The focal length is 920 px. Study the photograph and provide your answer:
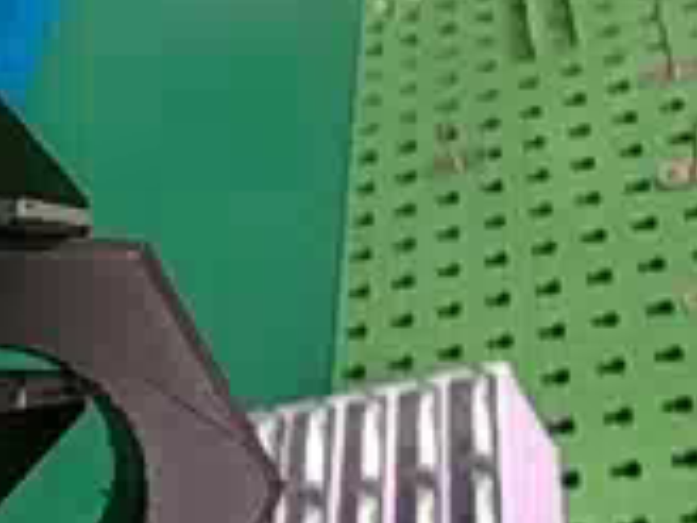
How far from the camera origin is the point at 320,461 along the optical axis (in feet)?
2.163

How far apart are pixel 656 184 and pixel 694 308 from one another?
0.155 metres

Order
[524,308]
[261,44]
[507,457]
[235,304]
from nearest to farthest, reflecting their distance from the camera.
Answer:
[507,457], [235,304], [524,308], [261,44]

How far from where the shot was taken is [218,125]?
817 mm

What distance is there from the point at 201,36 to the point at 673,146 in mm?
465

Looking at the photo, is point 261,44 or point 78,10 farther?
point 261,44

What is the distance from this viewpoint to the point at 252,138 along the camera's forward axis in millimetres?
877

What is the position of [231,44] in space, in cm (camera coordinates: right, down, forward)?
(-10.5, -20.0, 87.9)

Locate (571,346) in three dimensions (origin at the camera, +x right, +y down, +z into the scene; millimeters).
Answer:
(202, 77, 811)

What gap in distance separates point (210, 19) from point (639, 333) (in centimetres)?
47.3

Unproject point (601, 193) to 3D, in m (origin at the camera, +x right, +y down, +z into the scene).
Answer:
(0.256, -0.068, 0.906)

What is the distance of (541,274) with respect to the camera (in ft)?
2.875

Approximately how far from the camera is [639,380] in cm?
75.9

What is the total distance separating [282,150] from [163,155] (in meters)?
0.225

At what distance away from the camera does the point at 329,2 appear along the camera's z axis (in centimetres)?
116.5

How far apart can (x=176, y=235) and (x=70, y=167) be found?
0.117 m

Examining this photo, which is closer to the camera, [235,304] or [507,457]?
[507,457]

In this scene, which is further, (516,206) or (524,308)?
(516,206)

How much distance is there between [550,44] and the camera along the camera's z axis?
1077 millimetres

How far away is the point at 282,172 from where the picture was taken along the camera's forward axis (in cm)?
92.0

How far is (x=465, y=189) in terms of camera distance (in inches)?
39.07

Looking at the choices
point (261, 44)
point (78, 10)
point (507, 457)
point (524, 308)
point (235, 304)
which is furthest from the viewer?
point (261, 44)

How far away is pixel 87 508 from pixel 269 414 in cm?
18.4
